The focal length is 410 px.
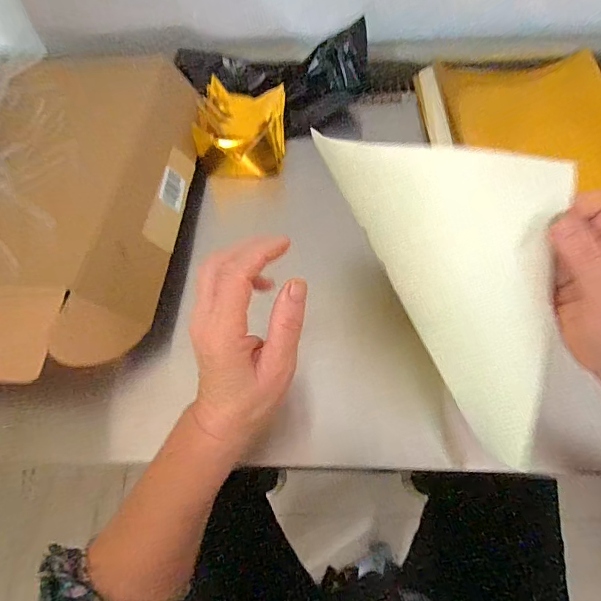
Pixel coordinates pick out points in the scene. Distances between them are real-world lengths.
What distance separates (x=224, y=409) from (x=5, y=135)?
0.41 m

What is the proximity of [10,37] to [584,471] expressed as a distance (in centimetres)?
90.2

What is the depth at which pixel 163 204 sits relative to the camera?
1.475ft

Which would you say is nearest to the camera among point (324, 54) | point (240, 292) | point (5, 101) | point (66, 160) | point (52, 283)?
point (240, 292)

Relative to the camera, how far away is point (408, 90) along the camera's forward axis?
0.60 metres

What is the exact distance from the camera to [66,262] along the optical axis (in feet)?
1.19

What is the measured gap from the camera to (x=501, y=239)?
0.882 feet

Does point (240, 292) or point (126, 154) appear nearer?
point (240, 292)

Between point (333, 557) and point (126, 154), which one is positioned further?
point (333, 557)

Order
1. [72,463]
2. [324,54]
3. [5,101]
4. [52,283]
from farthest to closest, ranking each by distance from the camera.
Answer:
[72,463]
[324,54]
[5,101]
[52,283]

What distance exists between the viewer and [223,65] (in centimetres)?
57.3

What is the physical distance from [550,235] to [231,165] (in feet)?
1.25

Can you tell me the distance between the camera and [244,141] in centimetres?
50.9

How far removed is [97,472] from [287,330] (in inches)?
24.89

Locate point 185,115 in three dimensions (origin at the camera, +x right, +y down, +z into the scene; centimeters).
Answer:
(-14.4, -23.2, 50.8)

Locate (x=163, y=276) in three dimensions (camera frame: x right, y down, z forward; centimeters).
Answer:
(-14.4, -2.5, 42.6)

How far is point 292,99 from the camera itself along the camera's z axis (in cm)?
58.3

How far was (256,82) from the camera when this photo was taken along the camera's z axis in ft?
1.80

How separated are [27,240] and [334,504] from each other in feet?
2.77

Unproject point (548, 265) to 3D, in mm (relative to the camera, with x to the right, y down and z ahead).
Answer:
(163, -23, 267)

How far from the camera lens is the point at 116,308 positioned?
383mm

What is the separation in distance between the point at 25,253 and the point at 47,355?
9.4cm

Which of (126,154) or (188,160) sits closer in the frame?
(126,154)
